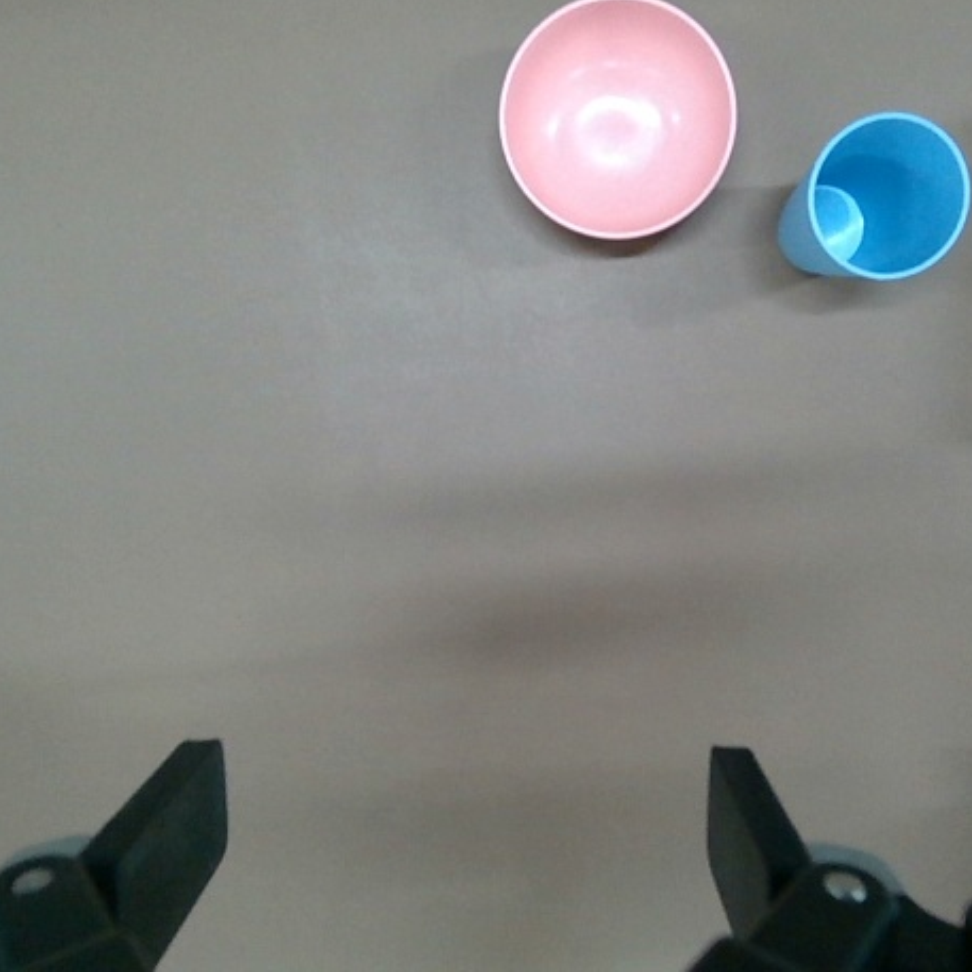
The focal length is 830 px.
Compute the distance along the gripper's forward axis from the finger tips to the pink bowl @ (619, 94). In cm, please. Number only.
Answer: 36.9
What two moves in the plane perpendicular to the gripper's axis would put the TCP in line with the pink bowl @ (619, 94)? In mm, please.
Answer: 70 right, then 246 up
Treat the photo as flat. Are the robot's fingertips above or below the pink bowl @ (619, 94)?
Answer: below
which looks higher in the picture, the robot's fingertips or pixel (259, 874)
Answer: the robot's fingertips
